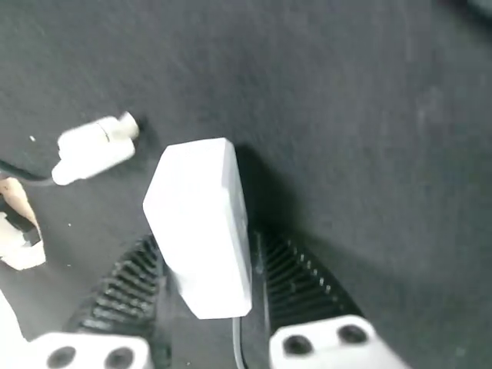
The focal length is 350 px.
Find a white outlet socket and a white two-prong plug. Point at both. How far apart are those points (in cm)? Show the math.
White outlet socket: at (201, 224), depth ≈ 9.4 cm
White two-prong plug: at (95, 144), depth ≈ 12.8 cm
Gap across the image ≈ 4.9 cm
Depth gap = 12.8 - 9.4 = 3.4 cm
Total distance = sqrt(gap across the image^2 + depth gap^2) = sqrt(4.9^2 + 3.4^2) = 6.0 cm
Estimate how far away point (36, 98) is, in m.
0.148
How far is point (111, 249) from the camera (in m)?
0.183
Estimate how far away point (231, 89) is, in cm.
10.3
